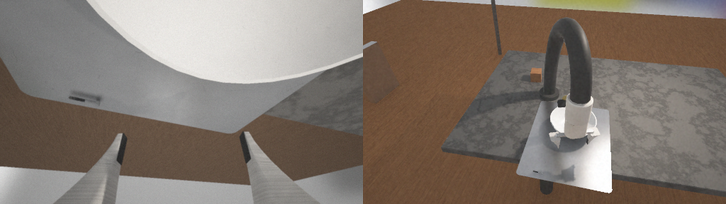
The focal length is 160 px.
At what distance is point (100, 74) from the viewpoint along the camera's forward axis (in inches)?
6.46

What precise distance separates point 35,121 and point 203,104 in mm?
2400

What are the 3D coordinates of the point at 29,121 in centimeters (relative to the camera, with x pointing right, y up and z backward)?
(-175.0, -22.5, -187.9)

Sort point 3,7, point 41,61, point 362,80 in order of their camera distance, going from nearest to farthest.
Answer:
1. point 3,7
2. point 41,61
3. point 362,80

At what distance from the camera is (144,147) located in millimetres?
2518

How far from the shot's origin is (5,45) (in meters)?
0.138

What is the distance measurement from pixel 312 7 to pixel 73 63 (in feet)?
0.612

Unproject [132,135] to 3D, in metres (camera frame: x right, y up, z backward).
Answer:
(-0.662, -0.450, -2.181)

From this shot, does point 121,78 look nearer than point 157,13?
No

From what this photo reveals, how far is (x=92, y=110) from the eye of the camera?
1702 millimetres

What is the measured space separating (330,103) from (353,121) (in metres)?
0.081

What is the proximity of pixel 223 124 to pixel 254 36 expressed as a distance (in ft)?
0.544

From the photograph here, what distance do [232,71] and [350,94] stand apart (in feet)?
0.631

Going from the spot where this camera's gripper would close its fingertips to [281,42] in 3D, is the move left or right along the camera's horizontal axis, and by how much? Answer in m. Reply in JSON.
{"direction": "right", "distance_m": 0.059}

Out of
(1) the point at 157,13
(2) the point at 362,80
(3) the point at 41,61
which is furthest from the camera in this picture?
(2) the point at 362,80

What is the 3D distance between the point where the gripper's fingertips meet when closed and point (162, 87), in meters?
0.072

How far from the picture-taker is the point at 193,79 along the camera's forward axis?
0.169 meters

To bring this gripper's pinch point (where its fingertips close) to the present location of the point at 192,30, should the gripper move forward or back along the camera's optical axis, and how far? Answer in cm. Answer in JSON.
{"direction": "back", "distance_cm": 3.1}

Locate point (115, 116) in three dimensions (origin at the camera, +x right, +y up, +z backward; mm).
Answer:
(-731, -159, -1792)

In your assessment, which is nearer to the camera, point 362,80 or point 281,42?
point 281,42

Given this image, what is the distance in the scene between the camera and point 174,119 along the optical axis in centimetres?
23.4

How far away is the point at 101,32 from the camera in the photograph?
0.128 m

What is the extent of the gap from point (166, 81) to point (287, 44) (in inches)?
4.30

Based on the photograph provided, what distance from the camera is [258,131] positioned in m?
2.078

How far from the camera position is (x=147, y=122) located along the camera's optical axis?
1902 mm

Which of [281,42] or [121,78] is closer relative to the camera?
[281,42]

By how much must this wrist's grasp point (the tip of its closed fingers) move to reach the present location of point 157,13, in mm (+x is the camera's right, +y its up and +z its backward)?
(-14, 71, 42)
